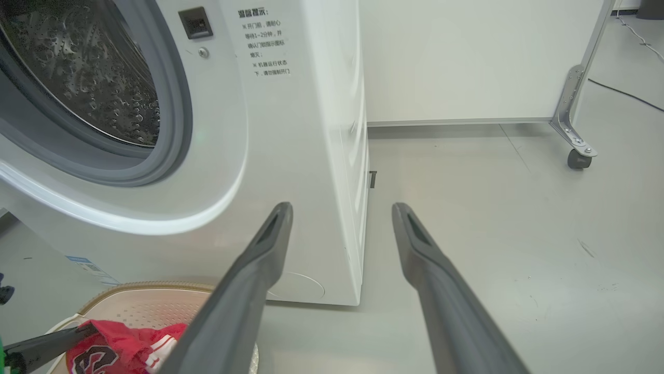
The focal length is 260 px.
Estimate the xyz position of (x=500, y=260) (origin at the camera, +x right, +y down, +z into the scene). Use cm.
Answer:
(33.3, 14.7, 49.4)

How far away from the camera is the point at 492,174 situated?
69.4 cm

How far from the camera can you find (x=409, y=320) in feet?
1.411

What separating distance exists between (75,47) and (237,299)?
2.108 feet

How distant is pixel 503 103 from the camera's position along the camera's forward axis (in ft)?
2.405

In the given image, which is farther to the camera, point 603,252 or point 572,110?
point 572,110

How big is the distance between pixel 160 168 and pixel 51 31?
1.157 ft

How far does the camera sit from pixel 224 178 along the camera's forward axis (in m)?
0.293

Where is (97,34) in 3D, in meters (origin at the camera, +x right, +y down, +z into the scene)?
(-0.466, -0.302, 0.488)

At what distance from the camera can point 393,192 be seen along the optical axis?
0.687 meters

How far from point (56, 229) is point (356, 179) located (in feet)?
1.662

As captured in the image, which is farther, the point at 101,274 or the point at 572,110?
the point at 572,110

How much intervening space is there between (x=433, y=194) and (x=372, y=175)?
17.9 cm

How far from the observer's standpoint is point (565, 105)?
0.696m

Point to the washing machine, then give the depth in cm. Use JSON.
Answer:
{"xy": [290, 156], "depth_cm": 23.8}

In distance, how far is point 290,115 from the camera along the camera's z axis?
0.689ft

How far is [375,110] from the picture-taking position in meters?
0.827

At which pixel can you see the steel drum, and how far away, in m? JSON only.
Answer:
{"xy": [78, 68], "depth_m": 0.439}

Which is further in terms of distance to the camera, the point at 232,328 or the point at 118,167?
the point at 118,167
